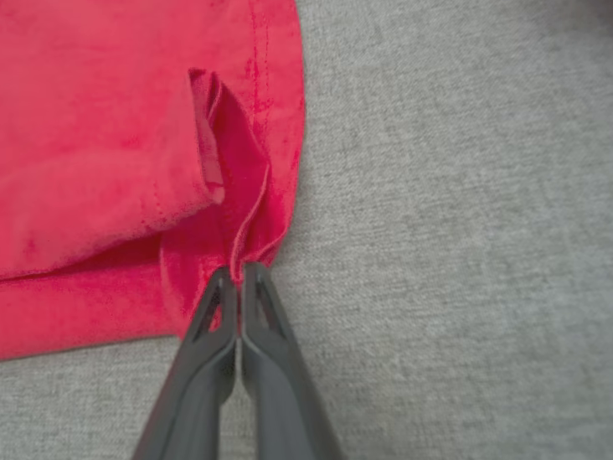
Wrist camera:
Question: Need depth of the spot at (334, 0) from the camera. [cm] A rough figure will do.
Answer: It's about 16 centimetres away.

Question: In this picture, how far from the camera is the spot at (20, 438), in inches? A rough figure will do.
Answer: 4 inches, roughly.

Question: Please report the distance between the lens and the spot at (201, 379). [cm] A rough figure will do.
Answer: Looks like 7 centimetres.

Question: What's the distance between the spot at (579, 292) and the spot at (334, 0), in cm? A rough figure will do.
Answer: It comes to 12 centimetres.

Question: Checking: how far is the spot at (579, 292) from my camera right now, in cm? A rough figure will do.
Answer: The camera is 10 centimetres from the spot at (579, 292).

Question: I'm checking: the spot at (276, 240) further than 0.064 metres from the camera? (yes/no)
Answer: yes

